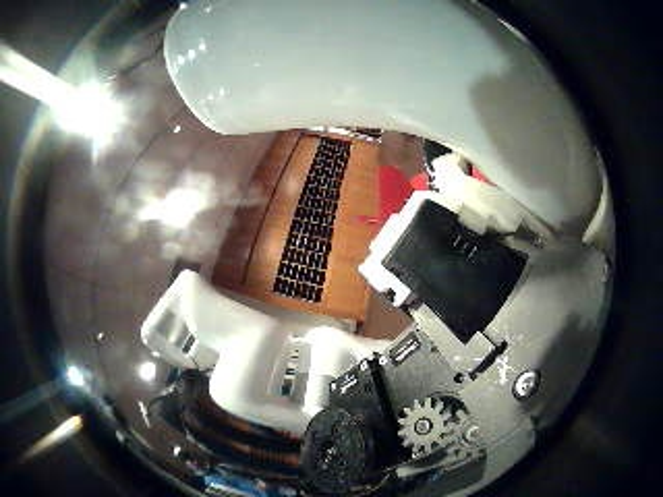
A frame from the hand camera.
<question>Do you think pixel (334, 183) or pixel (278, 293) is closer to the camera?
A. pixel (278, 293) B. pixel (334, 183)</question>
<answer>A</answer>
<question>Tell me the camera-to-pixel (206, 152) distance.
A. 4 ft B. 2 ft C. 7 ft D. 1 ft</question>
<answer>C</answer>
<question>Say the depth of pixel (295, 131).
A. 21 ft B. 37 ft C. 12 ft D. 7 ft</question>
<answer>C</answer>
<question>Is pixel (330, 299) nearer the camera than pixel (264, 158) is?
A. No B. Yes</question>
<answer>B</answer>
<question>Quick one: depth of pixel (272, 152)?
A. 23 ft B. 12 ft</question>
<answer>B</answer>
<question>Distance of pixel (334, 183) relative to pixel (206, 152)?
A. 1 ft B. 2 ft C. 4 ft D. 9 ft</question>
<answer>D</answer>
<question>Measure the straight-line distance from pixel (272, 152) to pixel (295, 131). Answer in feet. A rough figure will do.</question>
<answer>3 ft</answer>
